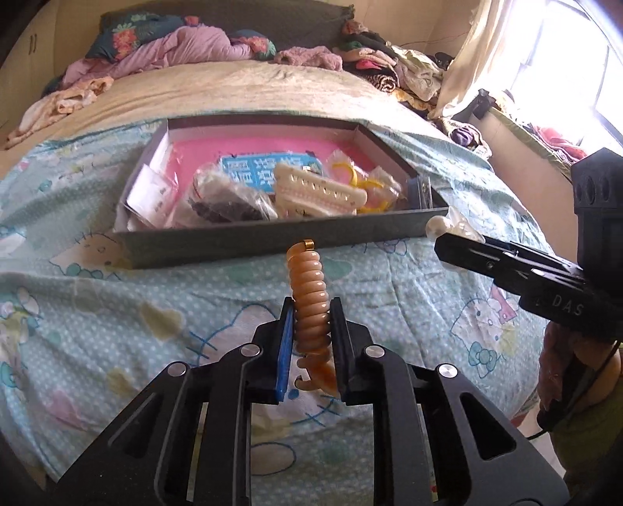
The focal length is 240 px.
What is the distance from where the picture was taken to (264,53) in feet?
3.516

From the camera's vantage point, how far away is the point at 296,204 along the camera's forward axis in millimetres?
172

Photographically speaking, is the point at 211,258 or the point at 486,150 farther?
the point at 486,150

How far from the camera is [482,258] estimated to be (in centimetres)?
11.0

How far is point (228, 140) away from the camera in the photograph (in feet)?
0.961

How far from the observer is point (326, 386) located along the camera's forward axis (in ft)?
0.321

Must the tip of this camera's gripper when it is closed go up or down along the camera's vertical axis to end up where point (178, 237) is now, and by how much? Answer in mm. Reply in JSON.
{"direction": "up", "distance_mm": 42}

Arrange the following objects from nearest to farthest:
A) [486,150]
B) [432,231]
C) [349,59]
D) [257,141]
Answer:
[432,231]
[257,141]
[486,150]
[349,59]

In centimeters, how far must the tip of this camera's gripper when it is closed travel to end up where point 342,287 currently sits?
5.2

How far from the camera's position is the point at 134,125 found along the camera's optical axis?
297 mm

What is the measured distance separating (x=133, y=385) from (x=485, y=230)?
41.8 centimetres

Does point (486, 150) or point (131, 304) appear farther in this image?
point (486, 150)

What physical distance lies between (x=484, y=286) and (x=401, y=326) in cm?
13.2

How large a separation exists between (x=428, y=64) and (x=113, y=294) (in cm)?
213.6

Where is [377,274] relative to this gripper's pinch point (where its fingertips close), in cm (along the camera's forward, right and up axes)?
(6.4, 5.5, 1.3)

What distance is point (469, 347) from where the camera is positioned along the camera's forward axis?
166 millimetres

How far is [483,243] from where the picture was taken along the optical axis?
0.117 meters

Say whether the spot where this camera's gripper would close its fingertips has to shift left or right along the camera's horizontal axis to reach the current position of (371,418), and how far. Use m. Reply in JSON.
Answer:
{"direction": "right", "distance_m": 0.038}

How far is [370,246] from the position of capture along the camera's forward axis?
21.2cm

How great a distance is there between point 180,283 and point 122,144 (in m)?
0.287

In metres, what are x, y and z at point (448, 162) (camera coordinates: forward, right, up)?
(0.456, 0.312, 0.195)

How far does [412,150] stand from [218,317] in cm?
46.1

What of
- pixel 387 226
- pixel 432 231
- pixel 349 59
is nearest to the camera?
pixel 432 231

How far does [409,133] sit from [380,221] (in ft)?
1.458

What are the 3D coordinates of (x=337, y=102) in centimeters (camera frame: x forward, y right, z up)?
(58.9, 7.5, 41.5)

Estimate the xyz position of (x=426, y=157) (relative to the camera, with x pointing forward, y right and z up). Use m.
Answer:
(0.416, 0.231, 0.181)
